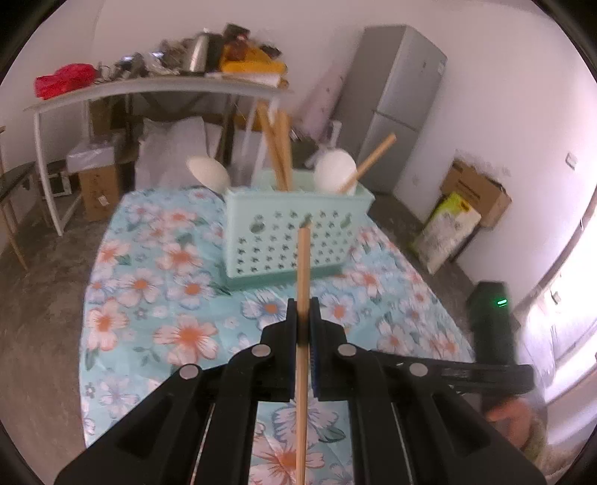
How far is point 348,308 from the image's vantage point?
1.010 ft

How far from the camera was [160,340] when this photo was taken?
0.20 m

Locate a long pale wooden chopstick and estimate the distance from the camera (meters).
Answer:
(303,299), 0.110 meters

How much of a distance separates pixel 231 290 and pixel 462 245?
72.56 inches

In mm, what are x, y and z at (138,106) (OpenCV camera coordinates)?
(-1294, -1172, 1235)

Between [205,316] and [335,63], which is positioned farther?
[335,63]

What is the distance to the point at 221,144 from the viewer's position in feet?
4.38

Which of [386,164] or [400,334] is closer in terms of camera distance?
[400,334]

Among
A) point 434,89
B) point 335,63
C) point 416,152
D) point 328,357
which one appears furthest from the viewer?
point 416,152

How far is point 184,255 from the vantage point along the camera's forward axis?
30.3cm

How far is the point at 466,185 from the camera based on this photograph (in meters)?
1.24

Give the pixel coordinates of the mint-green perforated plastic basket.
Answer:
(291, 239)

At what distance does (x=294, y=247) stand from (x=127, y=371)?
0.810ft

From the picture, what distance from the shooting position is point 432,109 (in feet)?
5.25

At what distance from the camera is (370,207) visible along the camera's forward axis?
1.82 m

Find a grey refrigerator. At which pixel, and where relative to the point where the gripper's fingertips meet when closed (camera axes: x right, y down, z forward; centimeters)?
(396, 101), offset (79.1, -125.5, 132.3)

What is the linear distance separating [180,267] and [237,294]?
0.09m

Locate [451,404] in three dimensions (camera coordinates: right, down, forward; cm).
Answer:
(4.6, 4.6, 4.6)

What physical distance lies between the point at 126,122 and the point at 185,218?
161.9 centimetres

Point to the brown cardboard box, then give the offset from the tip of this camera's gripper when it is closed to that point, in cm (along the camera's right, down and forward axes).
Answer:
(478,190), offset (120.1, -44.1, 102.1)

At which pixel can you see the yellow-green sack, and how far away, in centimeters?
(446, 228), 125.8 centimeters

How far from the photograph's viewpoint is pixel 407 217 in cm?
194.6
